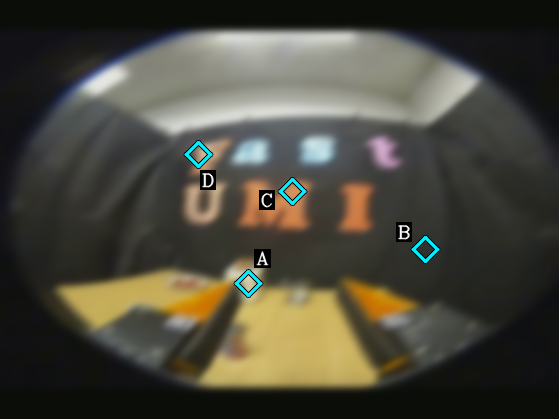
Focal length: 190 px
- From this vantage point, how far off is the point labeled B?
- 76.6 cm.
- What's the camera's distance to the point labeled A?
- 69.5 cm.
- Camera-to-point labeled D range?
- 114.5 cm.
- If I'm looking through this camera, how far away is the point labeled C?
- 96.5 cm.
